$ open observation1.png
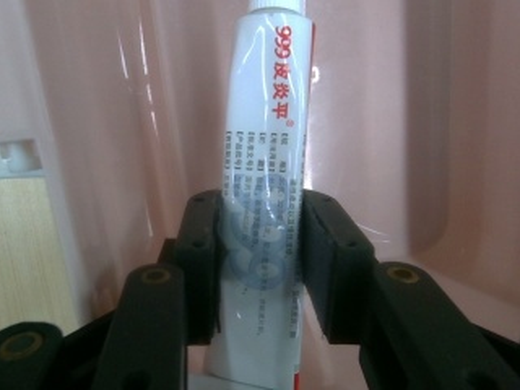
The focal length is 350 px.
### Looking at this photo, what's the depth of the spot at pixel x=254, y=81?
7.3 centimeters

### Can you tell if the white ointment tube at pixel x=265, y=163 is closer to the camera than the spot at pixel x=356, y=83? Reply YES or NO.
YES

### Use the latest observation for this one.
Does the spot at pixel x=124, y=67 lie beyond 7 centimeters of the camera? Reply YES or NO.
YES

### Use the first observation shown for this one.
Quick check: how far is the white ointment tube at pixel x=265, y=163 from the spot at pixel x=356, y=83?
12.8 centimeters

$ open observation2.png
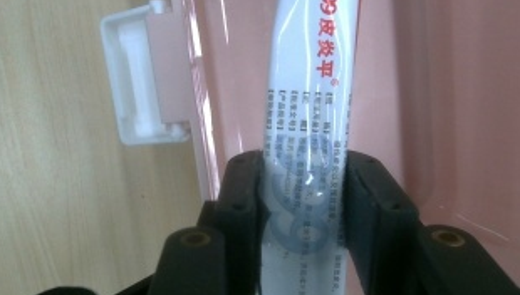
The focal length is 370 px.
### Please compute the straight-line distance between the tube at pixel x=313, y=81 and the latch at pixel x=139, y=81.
7.7 centimeters

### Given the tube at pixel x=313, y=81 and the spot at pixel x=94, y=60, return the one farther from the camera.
the spot at pixel x=94, y=60

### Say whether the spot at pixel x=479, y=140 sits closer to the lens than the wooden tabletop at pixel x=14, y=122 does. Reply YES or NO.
YES

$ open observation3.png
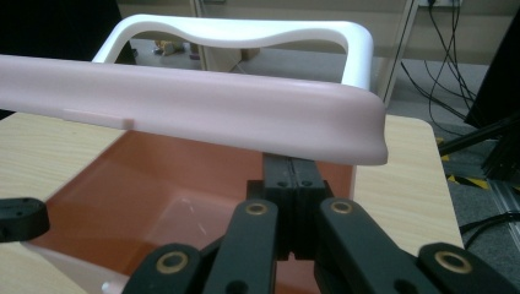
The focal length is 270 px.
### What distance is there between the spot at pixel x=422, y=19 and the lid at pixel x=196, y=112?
153.7 centimeters

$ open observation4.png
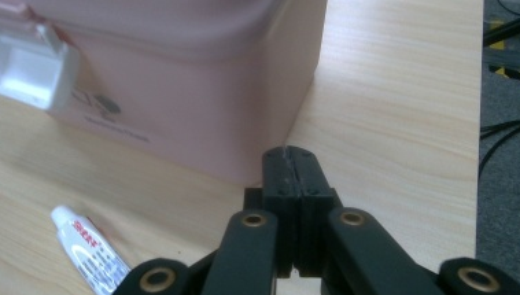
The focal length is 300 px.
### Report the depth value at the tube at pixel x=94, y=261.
18.8 centimeters

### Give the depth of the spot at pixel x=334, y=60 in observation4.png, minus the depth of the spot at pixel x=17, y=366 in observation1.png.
23.1 centimeters

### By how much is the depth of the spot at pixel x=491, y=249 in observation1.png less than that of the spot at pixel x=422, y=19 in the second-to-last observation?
110.3 centimeters

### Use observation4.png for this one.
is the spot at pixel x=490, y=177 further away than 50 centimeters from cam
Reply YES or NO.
YES

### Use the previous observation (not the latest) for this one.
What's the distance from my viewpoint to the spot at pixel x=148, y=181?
29.8 centimeters

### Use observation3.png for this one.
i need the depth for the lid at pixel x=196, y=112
9.5 centimeters

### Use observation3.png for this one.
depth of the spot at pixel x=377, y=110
8.5 centimeters

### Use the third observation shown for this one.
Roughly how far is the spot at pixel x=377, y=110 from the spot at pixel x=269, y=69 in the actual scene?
214.6 centimeters

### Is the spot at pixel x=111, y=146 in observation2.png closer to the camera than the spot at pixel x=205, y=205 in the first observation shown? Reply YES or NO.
NO

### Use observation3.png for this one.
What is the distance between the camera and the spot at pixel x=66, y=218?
21.0 centimeters

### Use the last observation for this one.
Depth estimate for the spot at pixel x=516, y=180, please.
83.9 centimeters

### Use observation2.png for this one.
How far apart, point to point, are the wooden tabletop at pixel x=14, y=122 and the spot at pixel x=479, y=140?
27.5 centimeters

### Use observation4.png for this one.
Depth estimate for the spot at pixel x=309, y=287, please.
17.6 centimeters

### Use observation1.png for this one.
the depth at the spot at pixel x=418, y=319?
5.6 centimeters

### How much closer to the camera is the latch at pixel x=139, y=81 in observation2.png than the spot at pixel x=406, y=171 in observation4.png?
8.5 centimeters

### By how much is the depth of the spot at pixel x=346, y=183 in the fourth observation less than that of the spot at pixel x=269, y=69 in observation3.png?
192.9 centimeters

